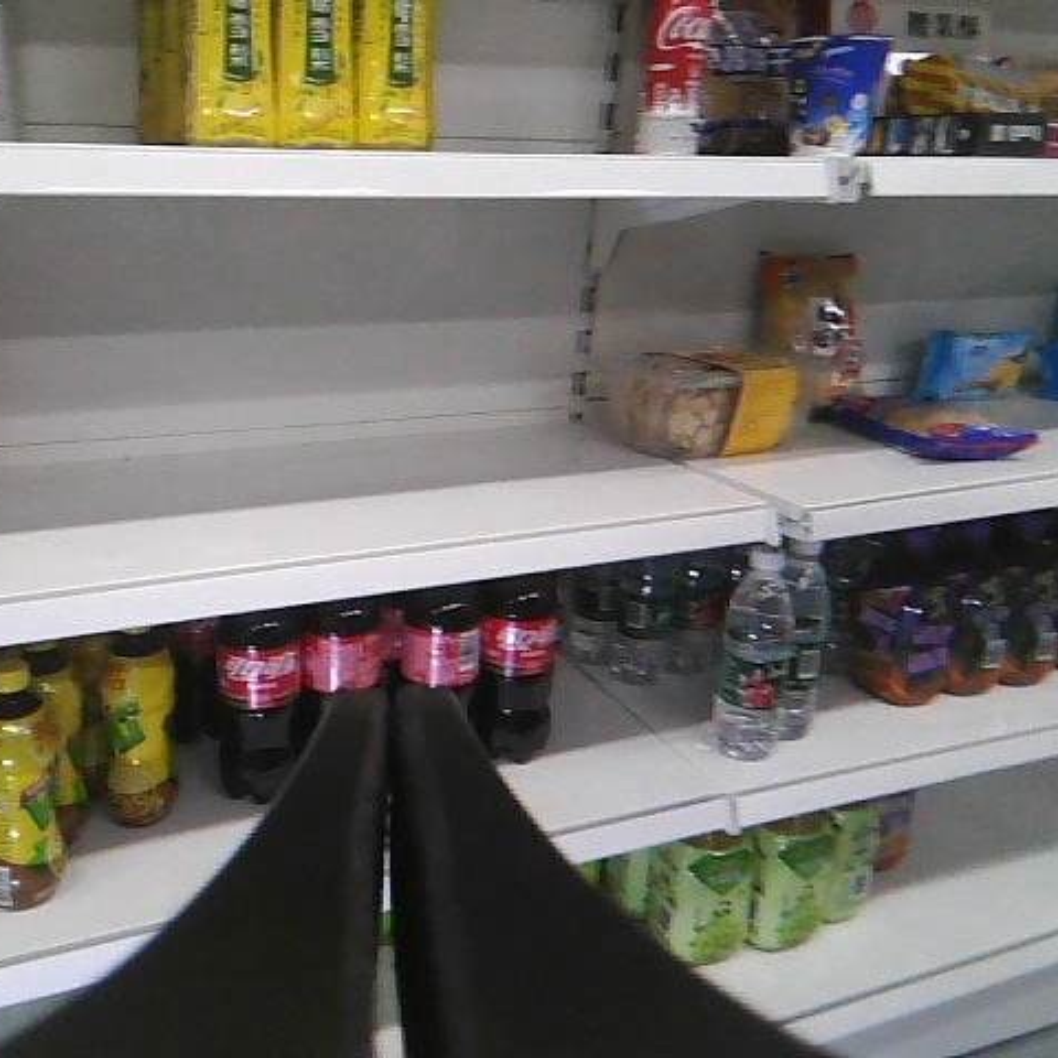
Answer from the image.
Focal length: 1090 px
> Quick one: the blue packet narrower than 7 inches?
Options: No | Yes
Yes
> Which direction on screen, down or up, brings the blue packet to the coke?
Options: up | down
down
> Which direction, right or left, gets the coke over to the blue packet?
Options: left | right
right
